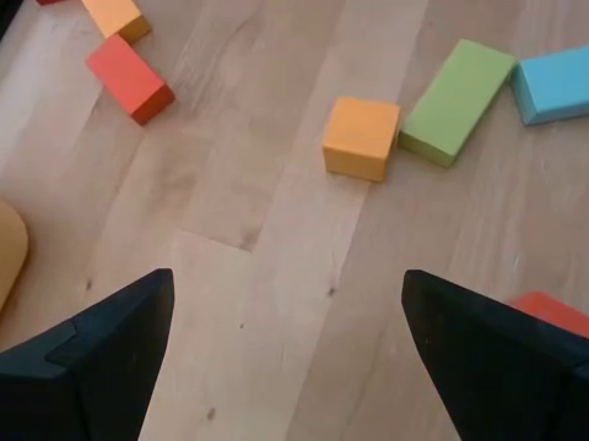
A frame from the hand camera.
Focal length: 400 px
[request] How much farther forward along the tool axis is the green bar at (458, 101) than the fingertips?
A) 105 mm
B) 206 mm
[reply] A
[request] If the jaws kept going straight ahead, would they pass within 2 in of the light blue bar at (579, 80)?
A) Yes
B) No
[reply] B
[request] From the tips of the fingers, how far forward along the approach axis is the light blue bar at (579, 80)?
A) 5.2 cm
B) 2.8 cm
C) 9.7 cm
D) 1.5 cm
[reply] C
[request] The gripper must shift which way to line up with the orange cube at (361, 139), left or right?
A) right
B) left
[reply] A
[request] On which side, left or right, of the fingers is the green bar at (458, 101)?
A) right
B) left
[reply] A
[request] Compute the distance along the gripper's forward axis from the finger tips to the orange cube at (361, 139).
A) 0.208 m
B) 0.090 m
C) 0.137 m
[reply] B
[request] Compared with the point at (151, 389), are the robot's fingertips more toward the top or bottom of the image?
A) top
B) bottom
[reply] A
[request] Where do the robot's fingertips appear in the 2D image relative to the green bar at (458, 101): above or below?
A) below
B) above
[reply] A
